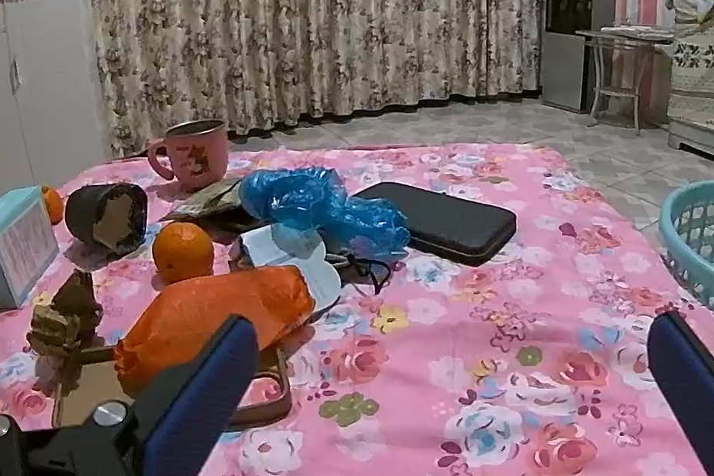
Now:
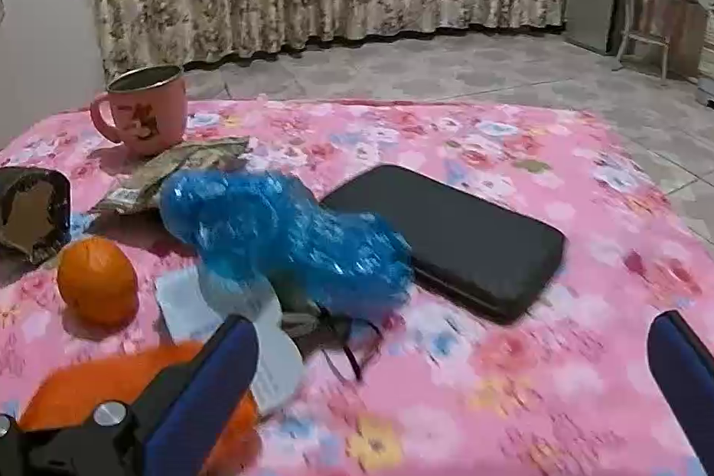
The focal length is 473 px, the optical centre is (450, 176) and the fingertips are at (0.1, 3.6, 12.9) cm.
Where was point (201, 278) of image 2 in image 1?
[273, 230]
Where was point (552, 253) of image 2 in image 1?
[507, 224]
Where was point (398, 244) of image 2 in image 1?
[399, 216]
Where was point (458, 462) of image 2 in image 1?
[444, 323]
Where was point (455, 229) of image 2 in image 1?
[438, 213]
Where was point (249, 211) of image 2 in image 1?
[306, 186]
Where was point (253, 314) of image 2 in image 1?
[307, 254]
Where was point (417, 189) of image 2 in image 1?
[410, 192]
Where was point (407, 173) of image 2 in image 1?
[402, 185]
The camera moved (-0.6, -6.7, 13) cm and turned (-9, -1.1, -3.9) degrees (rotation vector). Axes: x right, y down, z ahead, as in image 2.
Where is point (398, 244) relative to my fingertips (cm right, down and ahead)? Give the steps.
Same point in image 1: (399, 216)
Lens distortion: small
Without the rotation = (399, 216) rotated by (9, 1.1, 3.9) degrees = (408, 138)
Disparity in y = 138 - 244 = -106 px
Pixels from centre = 138 - 176 = -38 px
Depth = (focal length * move down - pixels from centre * move ahead) / disparity = (473 * (-6.7) - (-38) * 13) / (-106) = (-3169.1 - (-494)) / (-106) = -2675.1 / (-106) = 25.2 cm
Right of the camera = (x - centre x) * depth / focal length = (398 - 450) * 25.2 / 473 = -2.8 cm
Down from the camera = (y - centre y) * depth / focal length = (244 - 176) * 25.2 / 473 = 3.6 cm
From the fingertips = (right, down, depth) - fingertips = (-2.8, 3.6, 25.2) - (0.1, 3.6, 12.9) = (-2.9, 0.0, 12.3) cm
Between the fingers? no
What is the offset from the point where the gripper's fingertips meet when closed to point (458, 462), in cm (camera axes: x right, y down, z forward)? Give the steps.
Same point in image 1: (444, 323)
Lens distortion: too large to triangulate
Depth ~ 16.6 cm
Right of the camera ~ 0.3 cm
Down from the camera ~ 11.6 cm
From the fingertips = (right, down, depth) - fingertips = (0.3, 11.6, 16.6) - (0.1, 3.6, 12.9) = (0.2, 8.0, 3.7) cm
Between the fingers? no
